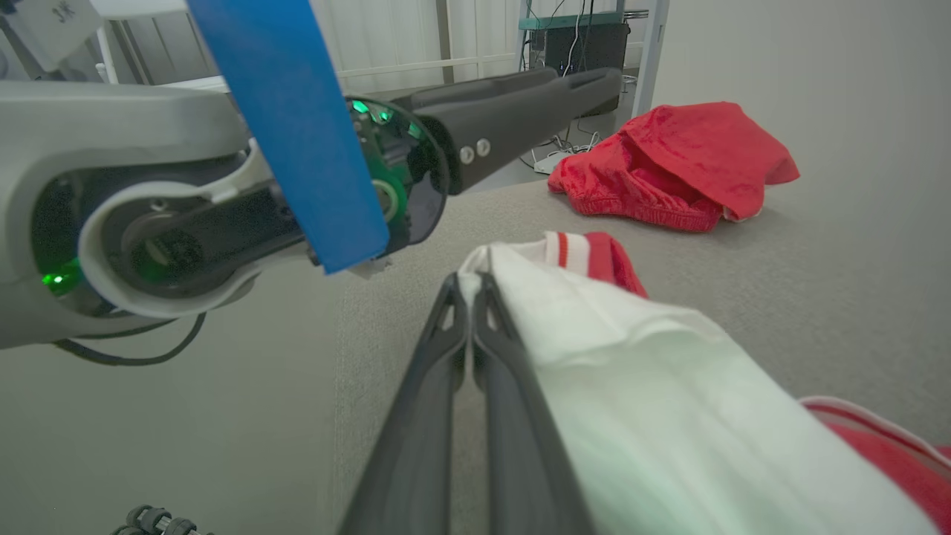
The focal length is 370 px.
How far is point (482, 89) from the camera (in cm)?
15.4
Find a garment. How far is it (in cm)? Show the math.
Position in the image: (681, 172)
Opposite edges: (669, 106), (676, 228)
Size in pixels = √((676 − 669)² + (228 − 106)²) = 122 px
Physical size ≈ 11.0 cm
Distance = focal length × physical size ÷ size in pixels = 370 × 11.0 ÷ 122 = 33.4 cm
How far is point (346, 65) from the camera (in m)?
2.36
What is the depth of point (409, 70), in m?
2.49
